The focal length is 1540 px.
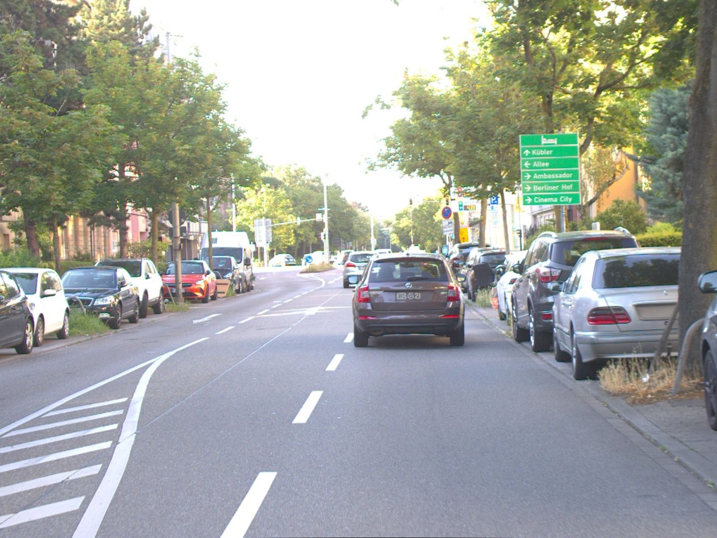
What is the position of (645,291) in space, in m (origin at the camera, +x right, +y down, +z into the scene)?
(3.02, 0.23, 16.10)

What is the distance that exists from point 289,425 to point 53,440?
2001 millimetres

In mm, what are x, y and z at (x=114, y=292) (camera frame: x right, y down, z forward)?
(-5668, 540, 35838)

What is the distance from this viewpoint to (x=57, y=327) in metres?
29.4

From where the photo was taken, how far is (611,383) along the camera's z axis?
15674mm

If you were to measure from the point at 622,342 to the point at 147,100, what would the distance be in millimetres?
30607

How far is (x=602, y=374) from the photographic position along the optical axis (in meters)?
16.7

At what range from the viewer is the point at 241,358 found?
21.6 meters

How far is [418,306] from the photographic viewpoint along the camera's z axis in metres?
22.6

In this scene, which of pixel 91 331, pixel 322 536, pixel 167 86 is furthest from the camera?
pixel 167 86

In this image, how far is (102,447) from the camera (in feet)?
39.7

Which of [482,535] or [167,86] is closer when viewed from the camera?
[482,535]

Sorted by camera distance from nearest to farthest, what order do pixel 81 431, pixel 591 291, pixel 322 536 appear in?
pixel 322 536 → pixel 81 431 → pixel 591 291

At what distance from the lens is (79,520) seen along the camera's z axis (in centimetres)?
879

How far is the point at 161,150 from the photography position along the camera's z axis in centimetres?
4377

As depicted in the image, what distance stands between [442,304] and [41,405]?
7907 millimetres

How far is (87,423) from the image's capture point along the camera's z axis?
14174mm

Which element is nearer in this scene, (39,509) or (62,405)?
(39,509)

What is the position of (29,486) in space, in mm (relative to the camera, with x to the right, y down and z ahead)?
(-2173, 1427, 10177)

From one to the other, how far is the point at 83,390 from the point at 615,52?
1134 centimetres

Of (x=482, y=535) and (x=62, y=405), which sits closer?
(x=482, y=535)

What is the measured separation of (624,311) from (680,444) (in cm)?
438

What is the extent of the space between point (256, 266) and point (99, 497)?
56.3 metres
